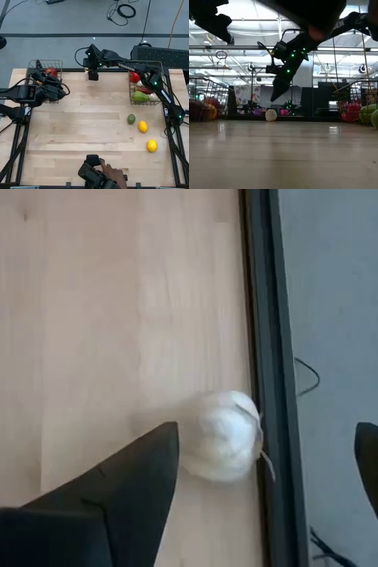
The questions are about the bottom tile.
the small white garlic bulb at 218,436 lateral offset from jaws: 2 centimeters to the left
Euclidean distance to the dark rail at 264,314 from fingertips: 10 centimeters
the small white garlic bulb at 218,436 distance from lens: 15 centimeters
